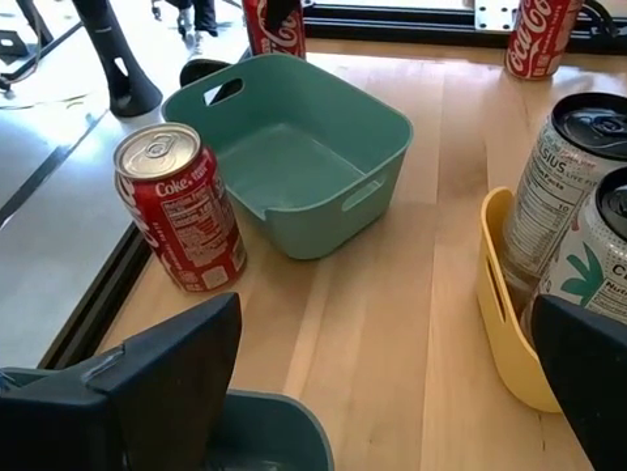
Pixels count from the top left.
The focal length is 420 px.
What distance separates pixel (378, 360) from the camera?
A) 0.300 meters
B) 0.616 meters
A
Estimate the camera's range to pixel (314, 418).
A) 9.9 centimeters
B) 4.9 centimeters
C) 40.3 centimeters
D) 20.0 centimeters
D
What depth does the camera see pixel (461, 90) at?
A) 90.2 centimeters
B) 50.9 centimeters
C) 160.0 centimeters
B
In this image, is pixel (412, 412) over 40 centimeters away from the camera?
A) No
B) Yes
A
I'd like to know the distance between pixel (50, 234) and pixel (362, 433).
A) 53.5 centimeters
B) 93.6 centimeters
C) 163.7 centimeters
C
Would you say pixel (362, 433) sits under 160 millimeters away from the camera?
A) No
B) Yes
A
